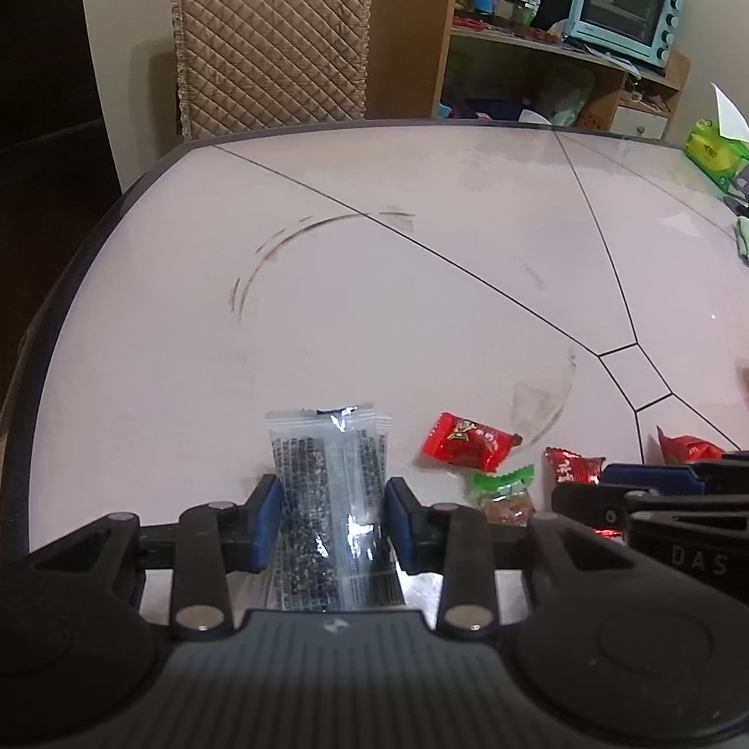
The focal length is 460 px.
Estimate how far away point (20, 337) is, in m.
1.176
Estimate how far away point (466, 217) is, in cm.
34.6
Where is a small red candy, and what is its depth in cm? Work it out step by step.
Location: (461, 442)
Edges: (465, 466), (478, 423)
Size in pixels = √((478 - 465)² + (466 - 423)²) = 45 px
True size ≈ 2.1 cm
Depth = focal length · true size / size in pixels = 460 · 2.1 / 45 = 21.5 cm
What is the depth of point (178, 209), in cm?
33.8
